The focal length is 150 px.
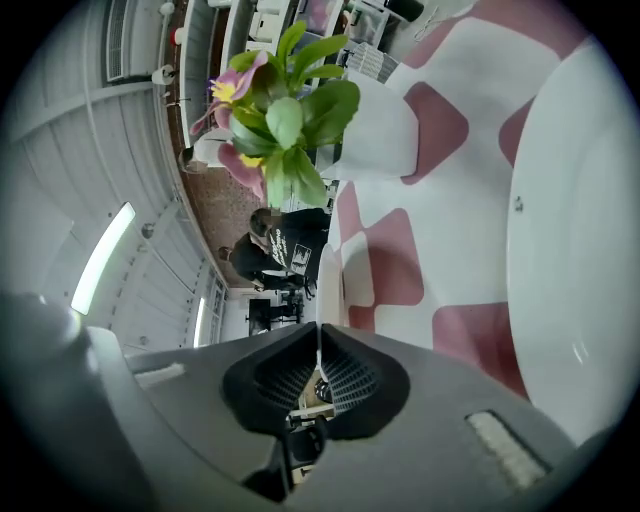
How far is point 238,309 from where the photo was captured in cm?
443.3

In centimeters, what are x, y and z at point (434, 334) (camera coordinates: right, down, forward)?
(7.6, 5.5, 8.0)

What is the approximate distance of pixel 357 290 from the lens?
183 millimetres

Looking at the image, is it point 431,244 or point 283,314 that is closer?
point 431,244

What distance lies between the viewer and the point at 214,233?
2.901m

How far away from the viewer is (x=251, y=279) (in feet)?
6.599

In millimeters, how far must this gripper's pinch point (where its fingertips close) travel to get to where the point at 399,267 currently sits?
83

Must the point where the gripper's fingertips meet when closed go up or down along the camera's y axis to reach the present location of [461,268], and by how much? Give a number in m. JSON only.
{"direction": "up", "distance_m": 0.044}

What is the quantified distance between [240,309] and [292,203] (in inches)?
163.72

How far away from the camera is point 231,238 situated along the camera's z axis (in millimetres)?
3096

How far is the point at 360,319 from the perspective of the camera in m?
0.174

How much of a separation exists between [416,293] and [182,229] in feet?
12.719

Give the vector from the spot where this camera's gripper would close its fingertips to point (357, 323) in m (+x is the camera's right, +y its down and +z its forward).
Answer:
(0.054, 0.038, 0.074)

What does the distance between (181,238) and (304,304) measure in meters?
3.355

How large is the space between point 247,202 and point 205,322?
132.48 inches

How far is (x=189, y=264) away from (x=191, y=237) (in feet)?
2.056

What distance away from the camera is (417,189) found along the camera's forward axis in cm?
9.6

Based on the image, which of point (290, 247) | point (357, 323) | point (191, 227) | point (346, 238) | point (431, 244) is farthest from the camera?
point (191, 227)

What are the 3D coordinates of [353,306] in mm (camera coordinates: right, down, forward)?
(43, 72, 192)

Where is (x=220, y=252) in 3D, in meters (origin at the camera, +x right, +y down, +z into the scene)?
(-1.393, 0.004, 1.878)

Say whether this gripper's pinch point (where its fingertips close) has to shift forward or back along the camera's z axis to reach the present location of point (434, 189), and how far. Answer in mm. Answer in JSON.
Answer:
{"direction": "back", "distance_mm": 24}

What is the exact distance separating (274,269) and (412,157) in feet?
6.804

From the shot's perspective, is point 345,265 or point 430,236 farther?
point 345,265

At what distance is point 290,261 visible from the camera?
104.2 cm

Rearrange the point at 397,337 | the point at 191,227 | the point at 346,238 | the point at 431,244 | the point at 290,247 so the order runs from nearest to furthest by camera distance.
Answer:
the point at 431,244
the point at 397,337
the point at 346,238
the point at 290,247
the point at 191,227

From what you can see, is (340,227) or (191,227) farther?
(191,227)

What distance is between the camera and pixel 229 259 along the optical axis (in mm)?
1846
